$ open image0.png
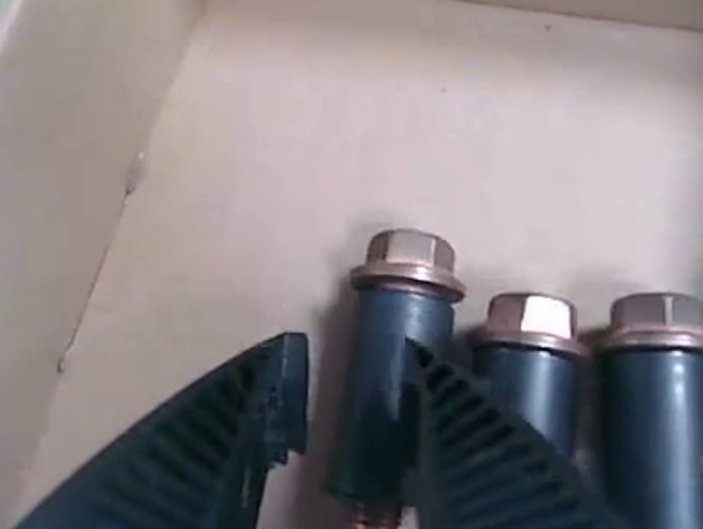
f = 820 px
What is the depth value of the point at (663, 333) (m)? 0.128 m
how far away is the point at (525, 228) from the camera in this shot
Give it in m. 0.157 m
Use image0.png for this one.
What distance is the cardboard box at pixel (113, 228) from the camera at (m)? 0.172 m
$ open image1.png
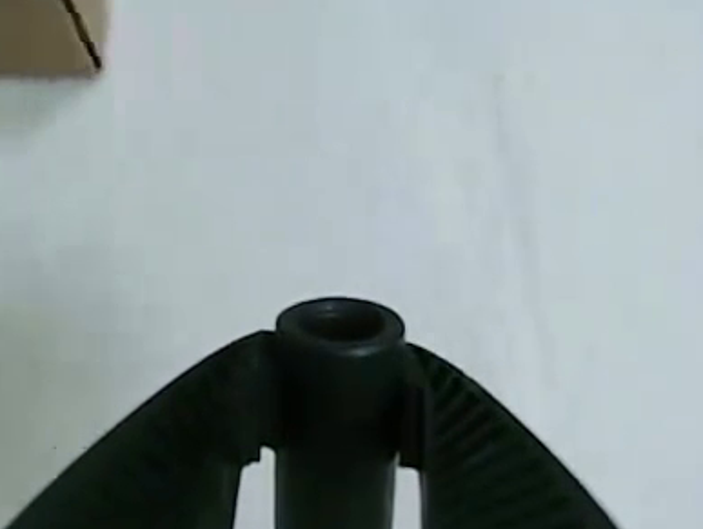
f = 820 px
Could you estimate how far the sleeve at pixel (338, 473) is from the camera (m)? 0.130 m
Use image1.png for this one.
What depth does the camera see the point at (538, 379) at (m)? 0.269 m
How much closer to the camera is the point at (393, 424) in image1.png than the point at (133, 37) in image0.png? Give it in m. 0.034 m
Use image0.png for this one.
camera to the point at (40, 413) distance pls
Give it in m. 0.160 m
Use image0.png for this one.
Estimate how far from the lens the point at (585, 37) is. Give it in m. 0.168 m
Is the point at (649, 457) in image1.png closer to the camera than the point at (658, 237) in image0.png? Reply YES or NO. NO
